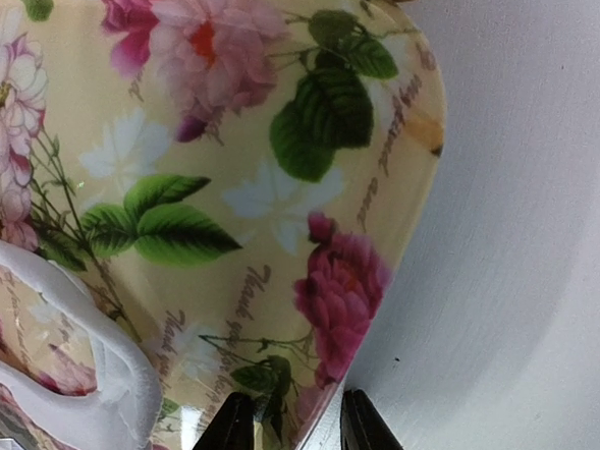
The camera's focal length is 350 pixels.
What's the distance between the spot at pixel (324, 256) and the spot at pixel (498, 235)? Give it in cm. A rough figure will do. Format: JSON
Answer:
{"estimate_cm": 4}
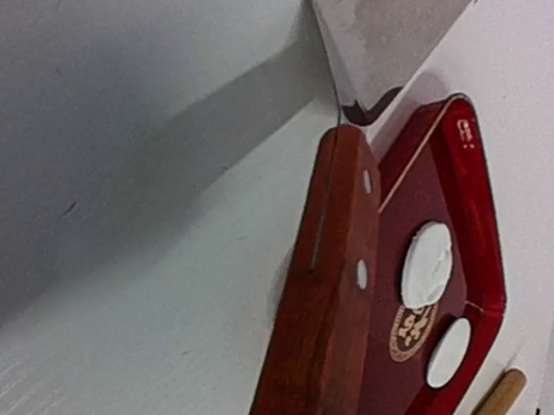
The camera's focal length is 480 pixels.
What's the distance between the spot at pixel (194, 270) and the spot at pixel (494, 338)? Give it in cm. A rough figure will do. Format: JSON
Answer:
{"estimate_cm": 30}
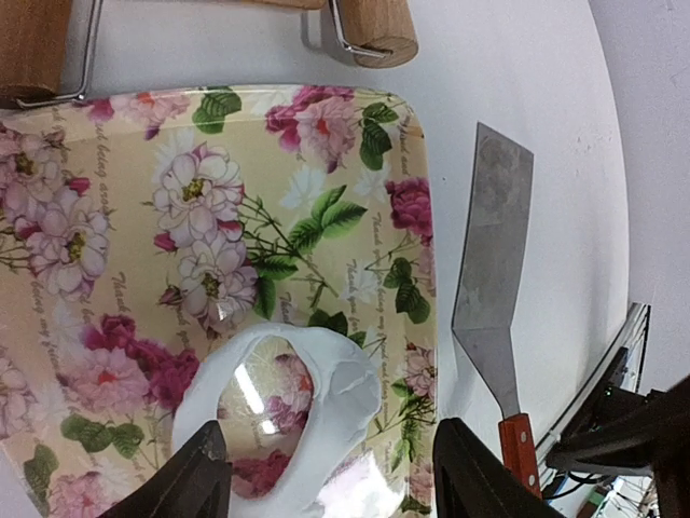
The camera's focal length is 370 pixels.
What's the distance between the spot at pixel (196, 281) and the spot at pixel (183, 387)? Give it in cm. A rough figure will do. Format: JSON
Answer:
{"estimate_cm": 5}
